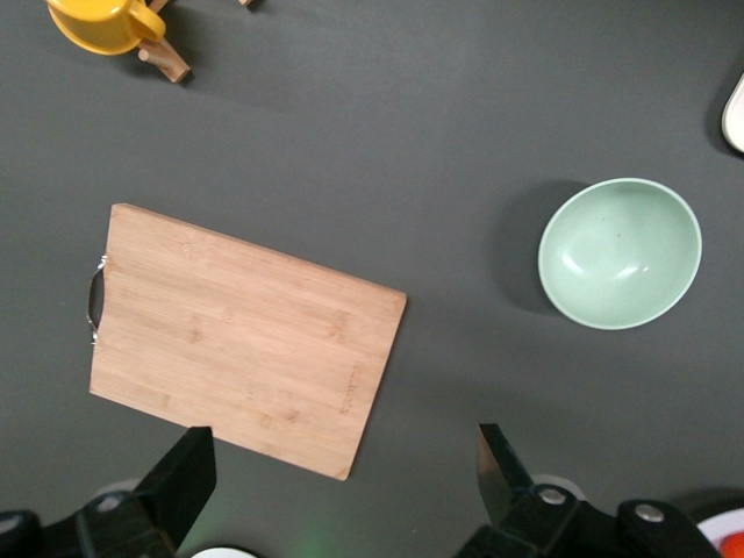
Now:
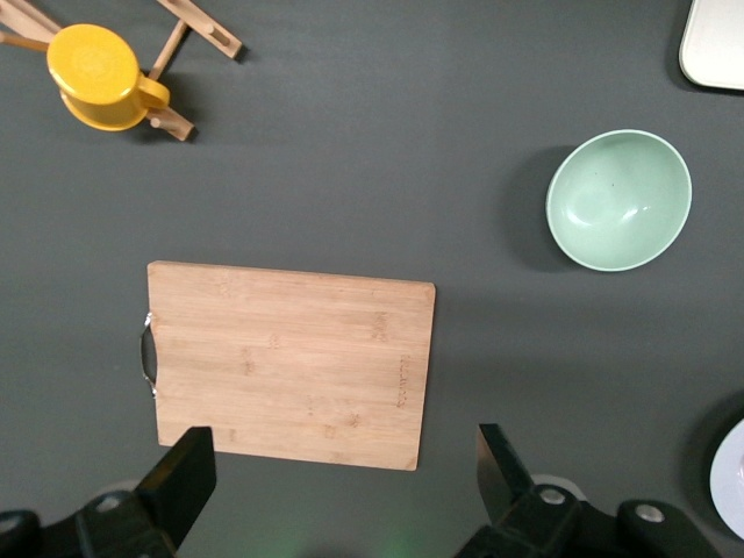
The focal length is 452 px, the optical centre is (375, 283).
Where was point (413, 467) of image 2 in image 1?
[343, 477]
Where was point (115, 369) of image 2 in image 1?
[60, 304]
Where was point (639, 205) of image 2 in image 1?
[641, 263]
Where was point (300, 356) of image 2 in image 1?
[251, 337]
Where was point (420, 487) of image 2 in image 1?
[346, 498]
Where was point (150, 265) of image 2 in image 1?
[115, 206]
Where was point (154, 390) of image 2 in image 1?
[95, 335]
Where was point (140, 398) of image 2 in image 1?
[79, 340]
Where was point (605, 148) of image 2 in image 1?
[619, 194]
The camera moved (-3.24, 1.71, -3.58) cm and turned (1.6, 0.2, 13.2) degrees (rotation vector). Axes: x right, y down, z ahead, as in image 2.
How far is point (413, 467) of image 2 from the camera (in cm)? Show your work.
Match in image 1: (343, 477)
Lens distortion: small
With the camera's turn undone = (343, 477) rotated by (-1.6, -0.2, -13.2) degrees = (388, 494)
Parallax in y = 494 − 467 = 27 px
Pixels from centre = 494 − 283 = 211 px
Depth = (focal length × move down − pixels from centre × move ahead) ÷ parallax = (452 × 1.71 − 211 × (-3.58)) ÷ 27 = (772.92 − (-755.38)) ÷ 27 = 1528.3 ÷ 27 = 56.6 cm
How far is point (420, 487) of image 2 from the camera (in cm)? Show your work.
Match in image 1: (346, 498)
Lens distortion: small
With the camera's turn undone = (346, 498) rotated by (-1.6, -0.2, -13.2) degrees = (396, 515)
Parallax in y = 515 − 487 = 28 px
Pixels from centre = 515 − 283 = 232 px
Depth = (focal length × move down − pixels from centre × move ahead) ÷ parallax = (452 × 1.71 − 232 × (-3.58)) ÷ 28 = (772.92 − (-830.56)) ÷ 28 = 1603.48 ÷ 28 = 57.3 cm
